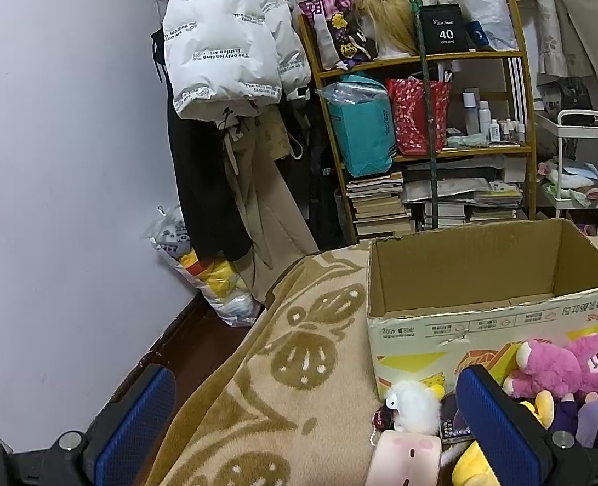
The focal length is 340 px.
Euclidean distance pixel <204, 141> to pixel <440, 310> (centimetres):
82
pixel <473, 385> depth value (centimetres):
9
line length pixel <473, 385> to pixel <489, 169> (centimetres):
118
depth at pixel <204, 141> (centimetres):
95
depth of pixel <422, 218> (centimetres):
115
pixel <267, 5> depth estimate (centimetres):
80
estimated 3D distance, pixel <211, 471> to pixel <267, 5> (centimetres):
106
